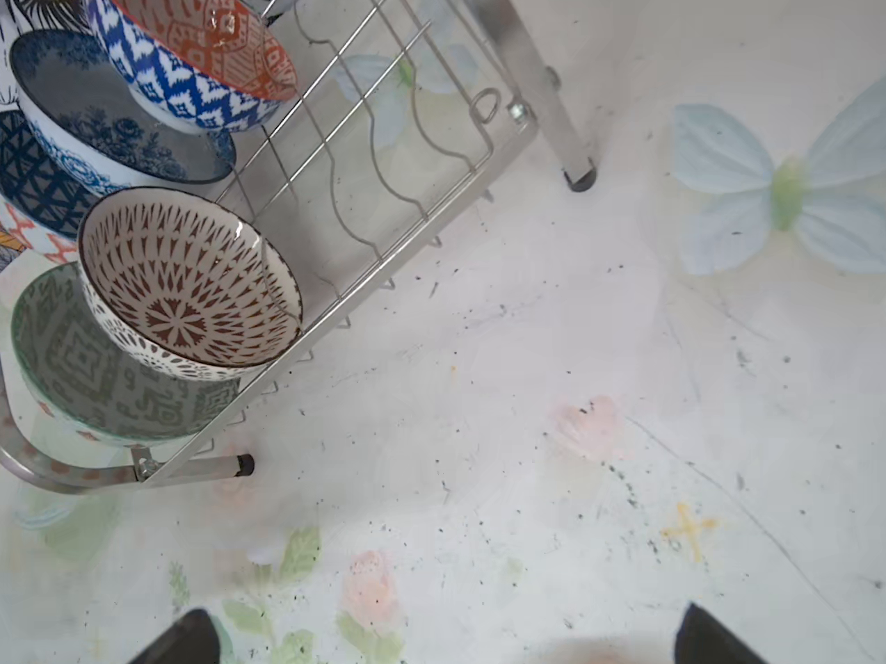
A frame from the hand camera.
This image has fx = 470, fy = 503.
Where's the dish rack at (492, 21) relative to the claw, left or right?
right
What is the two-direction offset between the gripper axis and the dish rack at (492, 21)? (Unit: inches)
0.7 in to the right, 4.5 in up
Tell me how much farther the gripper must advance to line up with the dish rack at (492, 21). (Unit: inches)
4.9 in
